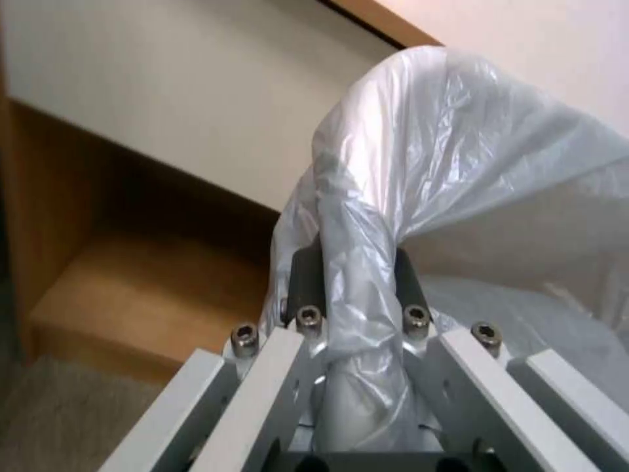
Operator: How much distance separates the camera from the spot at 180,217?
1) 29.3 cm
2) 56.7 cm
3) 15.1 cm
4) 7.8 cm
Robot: 2)
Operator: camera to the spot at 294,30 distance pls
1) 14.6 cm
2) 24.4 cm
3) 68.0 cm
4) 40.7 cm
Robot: 2)
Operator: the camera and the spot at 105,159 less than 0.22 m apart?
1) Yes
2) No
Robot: 2)
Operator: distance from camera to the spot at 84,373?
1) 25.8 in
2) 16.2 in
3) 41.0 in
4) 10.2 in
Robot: 2)
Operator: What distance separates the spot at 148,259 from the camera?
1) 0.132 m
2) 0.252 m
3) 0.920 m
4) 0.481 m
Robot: 4)
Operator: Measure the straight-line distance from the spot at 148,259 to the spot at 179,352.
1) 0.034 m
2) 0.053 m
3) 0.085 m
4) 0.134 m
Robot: 4)
